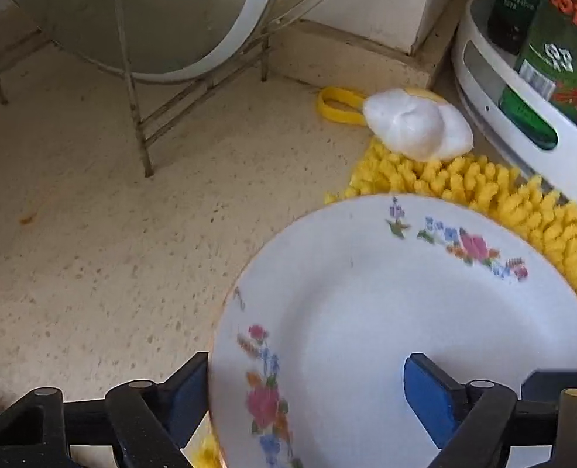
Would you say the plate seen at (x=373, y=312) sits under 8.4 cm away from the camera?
no
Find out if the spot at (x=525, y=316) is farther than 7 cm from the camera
yes
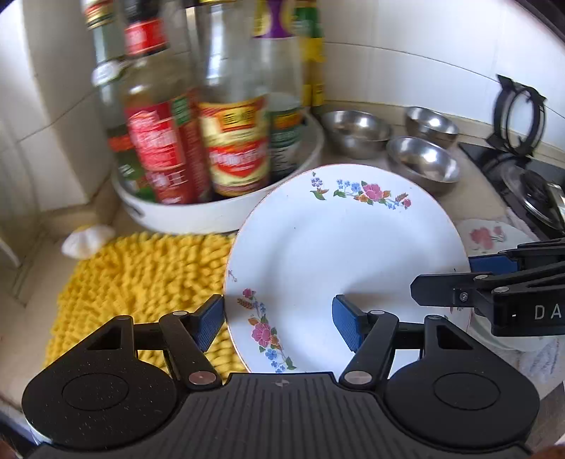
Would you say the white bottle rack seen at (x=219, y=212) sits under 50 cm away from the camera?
yes
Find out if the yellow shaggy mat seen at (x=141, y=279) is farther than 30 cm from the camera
no
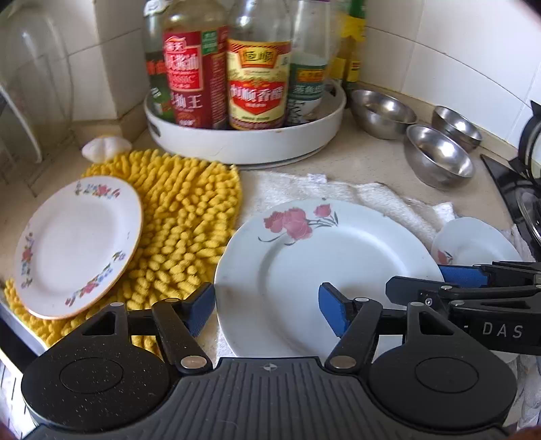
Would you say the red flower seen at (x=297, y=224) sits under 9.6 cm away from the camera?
no
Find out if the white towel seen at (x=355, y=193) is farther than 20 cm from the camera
yes
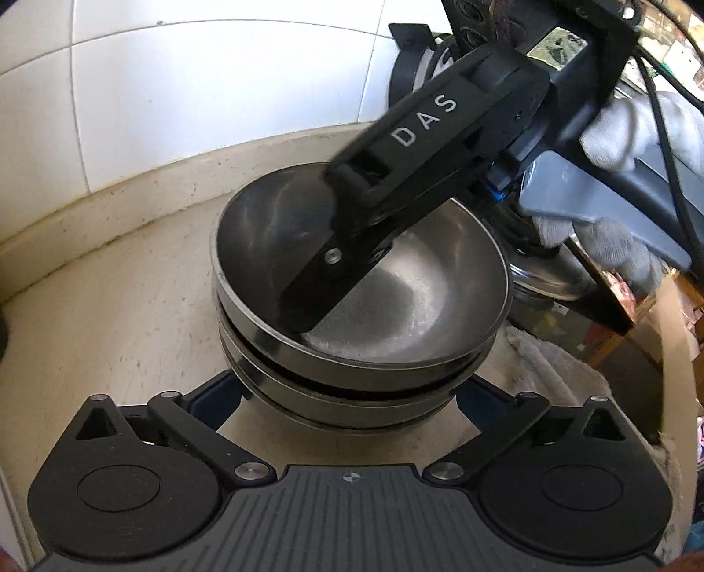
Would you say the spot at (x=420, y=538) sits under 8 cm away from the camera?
yes
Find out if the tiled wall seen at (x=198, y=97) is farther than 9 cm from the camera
yes
